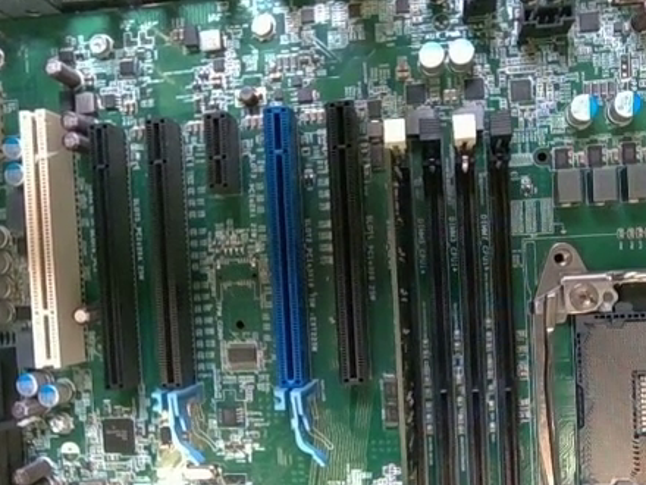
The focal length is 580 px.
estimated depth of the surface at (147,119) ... 19.9 centimeters
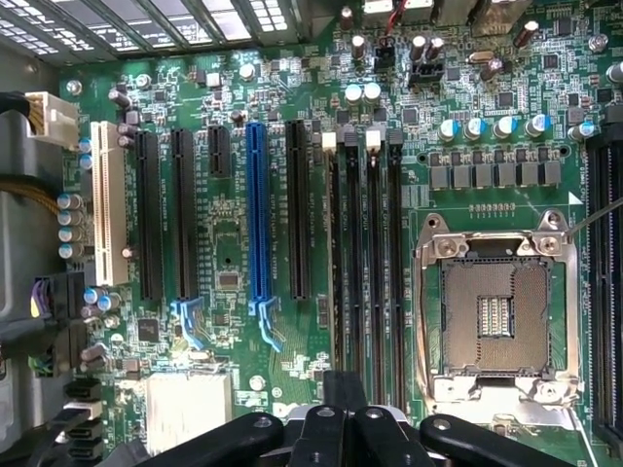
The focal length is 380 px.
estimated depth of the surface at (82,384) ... 21.2 centimeters
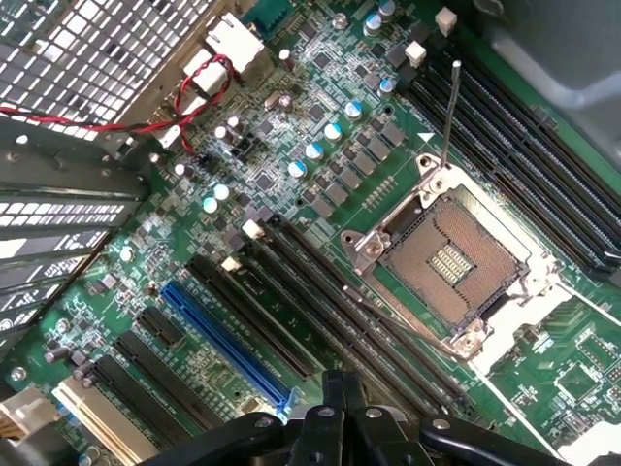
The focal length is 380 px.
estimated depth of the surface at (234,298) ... 20.2 centimeters
